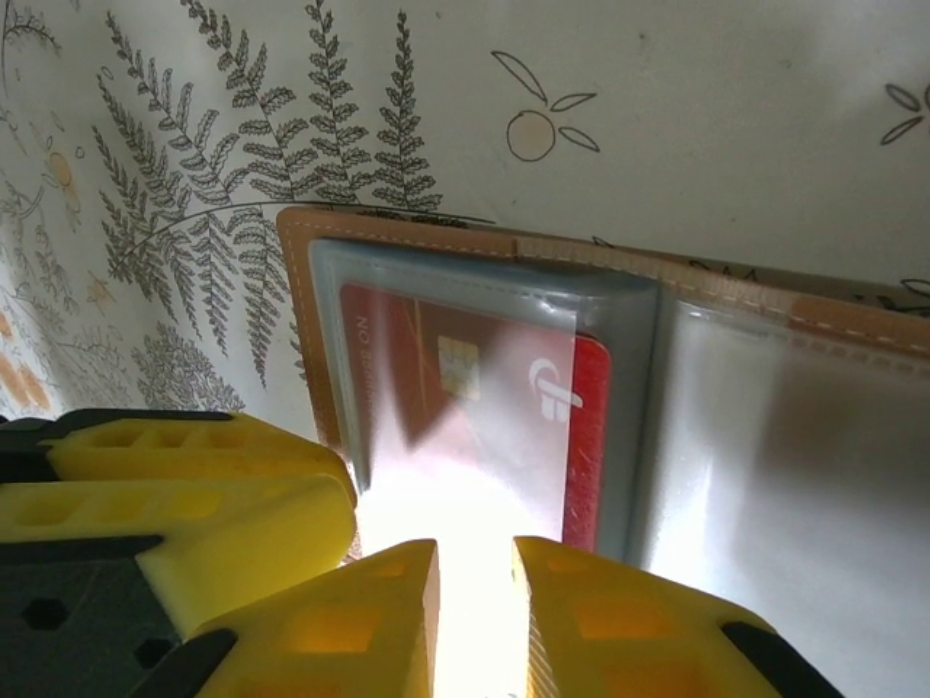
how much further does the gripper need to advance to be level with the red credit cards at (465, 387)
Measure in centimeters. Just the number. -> 1.7
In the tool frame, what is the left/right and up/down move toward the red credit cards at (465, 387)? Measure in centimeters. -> 0.2 left / 2.4 up
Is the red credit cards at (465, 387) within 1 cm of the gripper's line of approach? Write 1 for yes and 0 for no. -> 0
